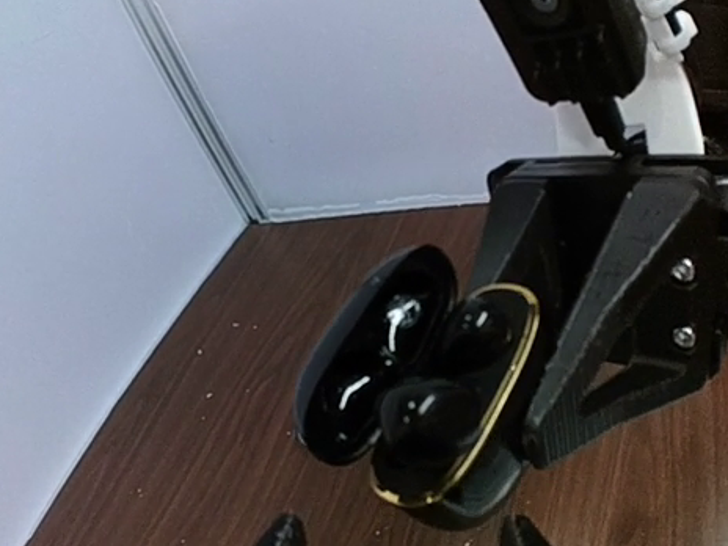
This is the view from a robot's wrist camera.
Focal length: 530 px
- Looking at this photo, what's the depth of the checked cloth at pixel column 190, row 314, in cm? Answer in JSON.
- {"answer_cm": null}
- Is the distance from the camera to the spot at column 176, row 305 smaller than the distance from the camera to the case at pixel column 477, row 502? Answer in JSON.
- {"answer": false}
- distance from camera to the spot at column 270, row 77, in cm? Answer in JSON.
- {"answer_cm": 72.3}
